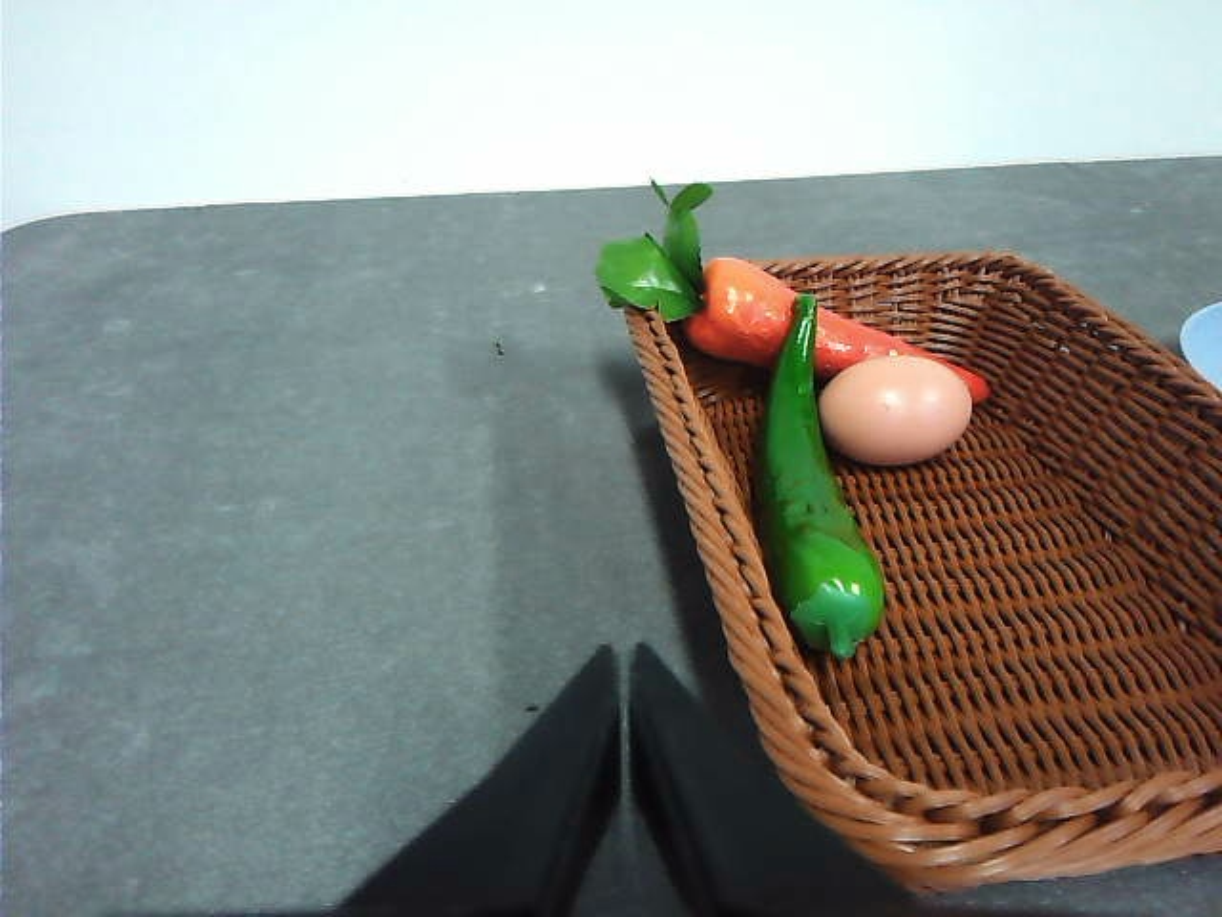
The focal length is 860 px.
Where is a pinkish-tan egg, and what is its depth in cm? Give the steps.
Pixel: (888, 409)
Edges: (820, 410), (970, 410)
Apparent size = 970 - 820 = 150 px
True size ~ 5.8 cm
Distance = focal length * true size / apparent size = 860 * 5.8 / 150 = 33.3 cm
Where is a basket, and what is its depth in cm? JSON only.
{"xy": [1024, 721], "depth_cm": 25.2}
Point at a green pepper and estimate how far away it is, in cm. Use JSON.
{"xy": [825, 572], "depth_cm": 25.2}
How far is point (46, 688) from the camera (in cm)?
27.8
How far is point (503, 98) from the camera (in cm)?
69.5
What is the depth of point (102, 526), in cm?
34.9
